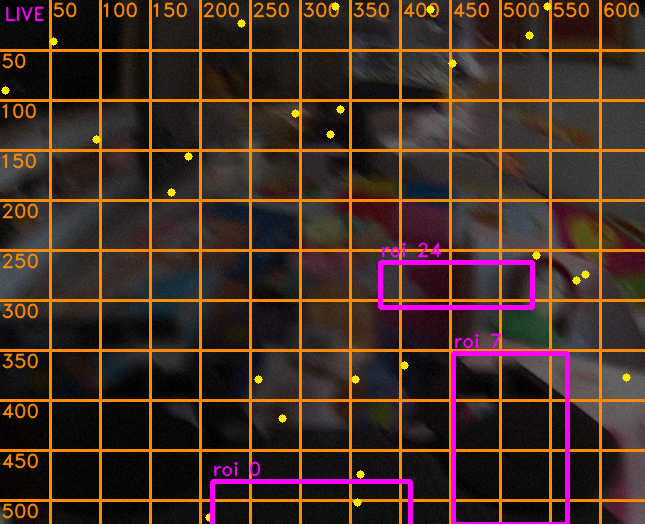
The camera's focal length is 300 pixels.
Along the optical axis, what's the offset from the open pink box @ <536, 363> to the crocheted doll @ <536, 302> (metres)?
Depth difference is 0.071 m.
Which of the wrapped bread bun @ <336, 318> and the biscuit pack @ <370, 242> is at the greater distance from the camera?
Probably the biscuit pack.
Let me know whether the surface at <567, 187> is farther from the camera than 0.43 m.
Yep.
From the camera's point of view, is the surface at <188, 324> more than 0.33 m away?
Nope.
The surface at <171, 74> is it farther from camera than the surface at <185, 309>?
Yep.
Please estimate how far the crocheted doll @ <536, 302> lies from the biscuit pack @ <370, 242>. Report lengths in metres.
Approximately 0.206 m.
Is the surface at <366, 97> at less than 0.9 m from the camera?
Nope.
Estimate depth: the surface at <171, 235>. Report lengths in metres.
That's 0.393 m.
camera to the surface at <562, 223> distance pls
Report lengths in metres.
About 0.408 m.
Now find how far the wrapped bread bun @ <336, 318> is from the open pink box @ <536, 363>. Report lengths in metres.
I get 0.145 m.
